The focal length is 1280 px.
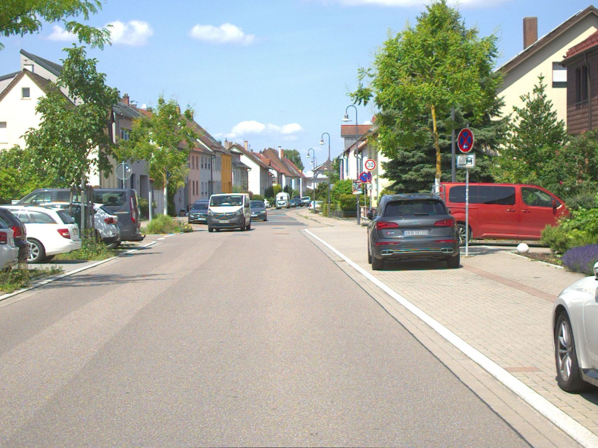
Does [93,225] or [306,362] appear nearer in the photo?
[306,362]

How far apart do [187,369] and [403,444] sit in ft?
12.8

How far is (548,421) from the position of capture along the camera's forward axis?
905 centimetres

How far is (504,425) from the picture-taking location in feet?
29.0

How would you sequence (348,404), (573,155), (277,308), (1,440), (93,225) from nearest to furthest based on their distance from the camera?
1. (1,440)
2. (348,404)
3. (277,308)
4. (93,225)
5. (573,155)

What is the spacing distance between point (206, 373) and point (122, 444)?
314 centimetres

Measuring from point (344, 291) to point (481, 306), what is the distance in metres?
3.75

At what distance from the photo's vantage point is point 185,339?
557 inches

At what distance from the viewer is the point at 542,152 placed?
44100 mm

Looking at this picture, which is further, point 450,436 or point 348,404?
point 348,404

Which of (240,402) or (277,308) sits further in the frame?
(277,308)

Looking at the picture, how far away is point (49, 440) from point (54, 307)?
10900mm

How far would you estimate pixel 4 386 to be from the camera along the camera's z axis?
35.0ft

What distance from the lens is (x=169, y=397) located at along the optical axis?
10.1m

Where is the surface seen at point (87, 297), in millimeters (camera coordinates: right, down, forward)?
(-3390, 1168, 20502)

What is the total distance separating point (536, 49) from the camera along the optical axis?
73102 mm

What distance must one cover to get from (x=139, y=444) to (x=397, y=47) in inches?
1016

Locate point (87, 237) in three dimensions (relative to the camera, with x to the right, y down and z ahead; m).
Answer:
(-5.38, 0.33, 32.52)

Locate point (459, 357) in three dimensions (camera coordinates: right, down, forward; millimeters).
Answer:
(1596, 1320, 12801)

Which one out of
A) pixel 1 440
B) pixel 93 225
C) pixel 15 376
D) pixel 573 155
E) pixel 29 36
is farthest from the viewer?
pixel 573 155

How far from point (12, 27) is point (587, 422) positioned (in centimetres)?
1647

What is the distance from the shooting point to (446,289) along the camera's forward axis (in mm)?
21991

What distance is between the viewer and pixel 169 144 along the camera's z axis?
6439 centimetres
